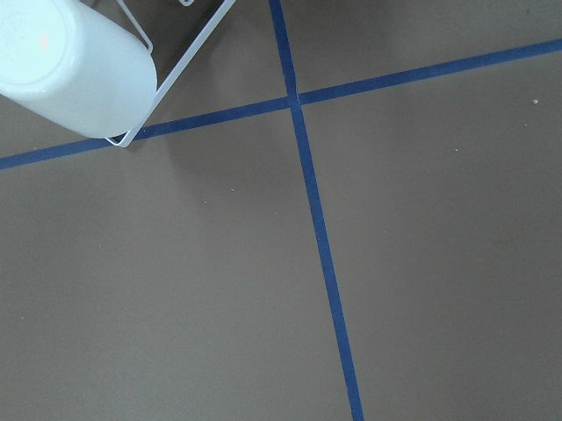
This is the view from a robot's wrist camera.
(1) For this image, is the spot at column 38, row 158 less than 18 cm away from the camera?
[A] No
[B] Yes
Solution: [A]
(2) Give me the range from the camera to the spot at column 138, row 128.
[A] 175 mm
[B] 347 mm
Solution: [B]
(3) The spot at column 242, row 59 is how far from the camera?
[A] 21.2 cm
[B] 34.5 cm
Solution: [B]
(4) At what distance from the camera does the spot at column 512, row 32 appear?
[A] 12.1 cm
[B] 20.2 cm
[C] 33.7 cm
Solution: [C]
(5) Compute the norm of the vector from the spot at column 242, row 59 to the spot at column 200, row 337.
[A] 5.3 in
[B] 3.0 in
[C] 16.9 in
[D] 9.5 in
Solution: [D]
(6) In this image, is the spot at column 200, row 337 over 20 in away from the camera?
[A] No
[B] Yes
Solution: [A]
